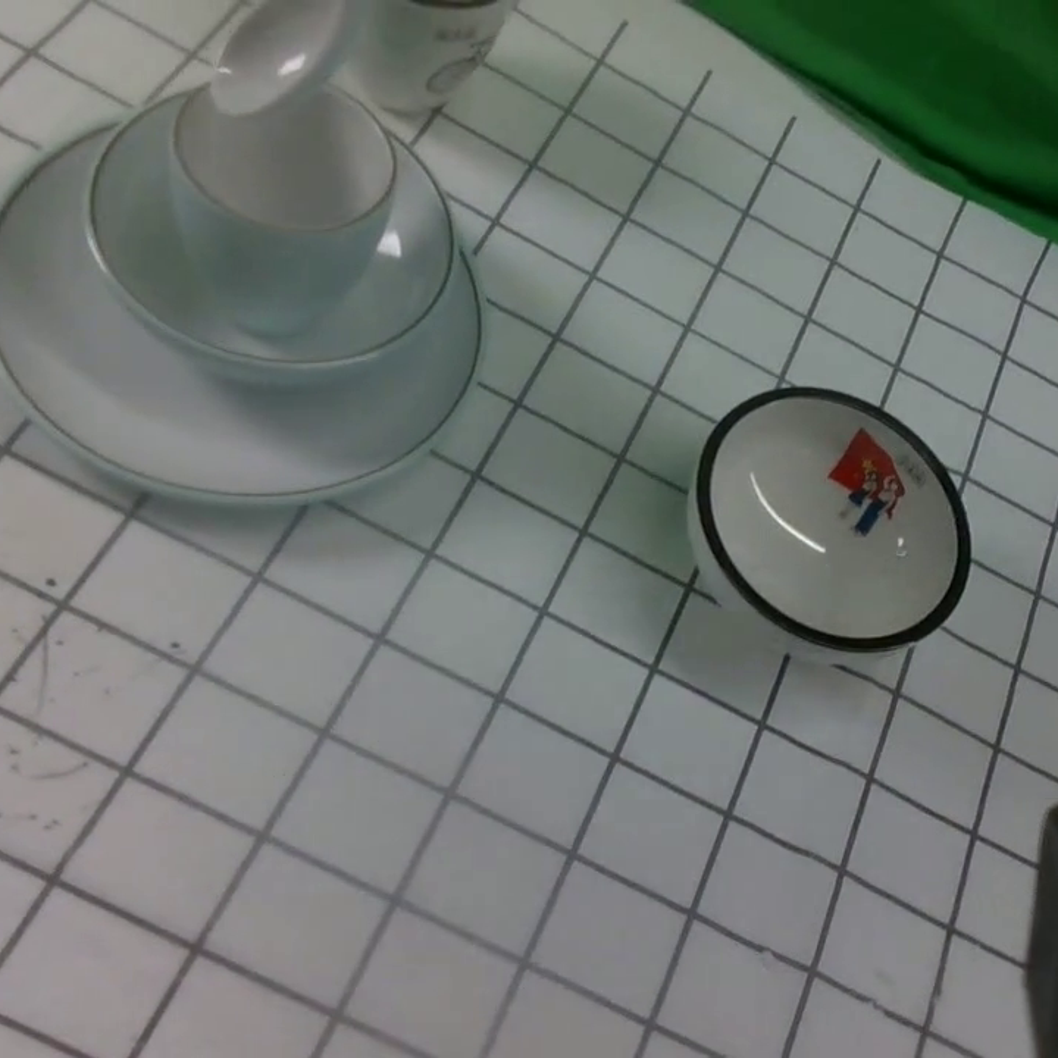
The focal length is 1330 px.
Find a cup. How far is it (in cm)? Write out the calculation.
Pixel: (282, 174)
Edges: (281, 104), (286, 332)
Apparent span = sqrt((286 - 281)^2 + (332 - 104)^2) = 228 px
Real span: about 7.8 cm
Distance from the camera = focal length * real span / apparent span = 1330 * 7.8 / 228 = 45.5 cm
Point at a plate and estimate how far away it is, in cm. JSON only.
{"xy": [204, 438], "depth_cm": 48.1}
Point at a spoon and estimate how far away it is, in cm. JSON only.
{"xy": [282, 53], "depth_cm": 44.1}
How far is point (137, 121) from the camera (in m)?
0.484
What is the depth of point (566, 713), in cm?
48.9
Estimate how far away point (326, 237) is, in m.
0.450
